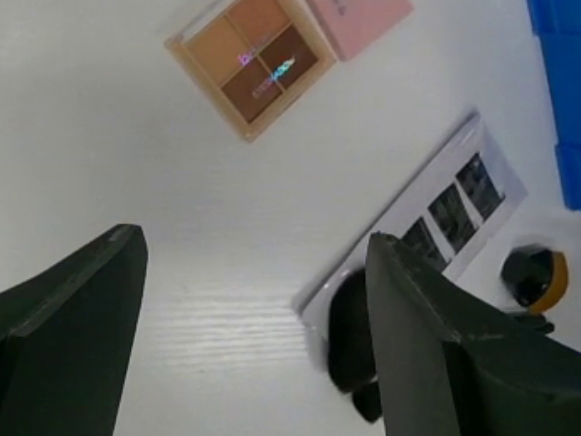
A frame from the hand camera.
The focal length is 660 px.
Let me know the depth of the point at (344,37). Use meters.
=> 0.356m
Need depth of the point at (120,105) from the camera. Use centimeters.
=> 31.7cm
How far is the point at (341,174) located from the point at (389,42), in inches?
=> 3.2in
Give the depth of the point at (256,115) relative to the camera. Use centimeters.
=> 34.7cm
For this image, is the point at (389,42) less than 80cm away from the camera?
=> Yes
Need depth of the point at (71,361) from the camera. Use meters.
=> 0.104m
